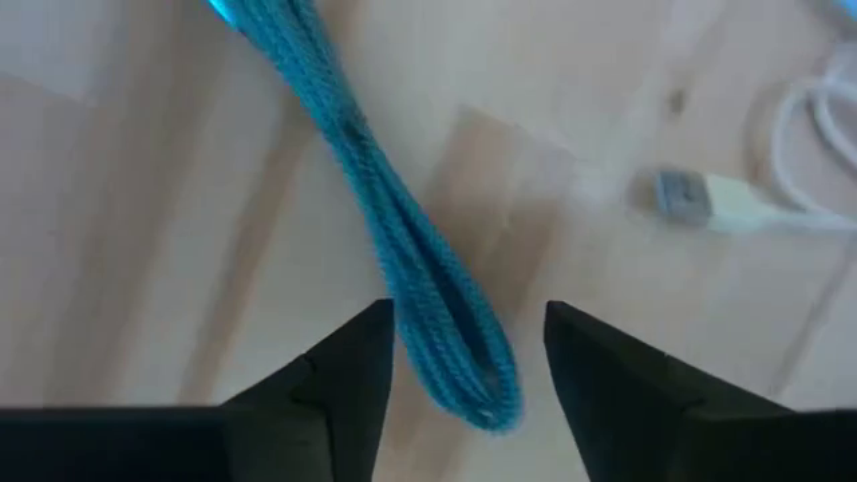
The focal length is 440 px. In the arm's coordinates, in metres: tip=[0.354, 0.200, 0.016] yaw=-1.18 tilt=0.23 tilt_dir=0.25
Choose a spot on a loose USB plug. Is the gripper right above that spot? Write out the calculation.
Loose USB plug: pixel (686, 197)
Where the gripper would land: (467, 307)
Error right in the image ~ 0.066 m
Error up in the image ~ 0.030 m
Image right, in the arm's axes = (cos(yaw), sin(yaw)) = (cos(-1.18), sin(-1.18)) = (0.381, -0.925)
Image up, in the arm's axes = (-sin(yaw), cos(yaw)) = (0.925, 0.381)
Move = error right * image right + error up * image up = 0.066 * (0.381, -0.925) + 0.030 * (0.925, 0.381) = (0.053, -0.050) m
New position = tip + move = (0.354, 0.200) + (0.053, -0.050) = (0.407, 0.150) m
Length of the move = sqrt(0.053**2 + (-0.050)**2) = 0.073 m
Lined up (within 0.02 m)? 0.073 >= 0.02, so no
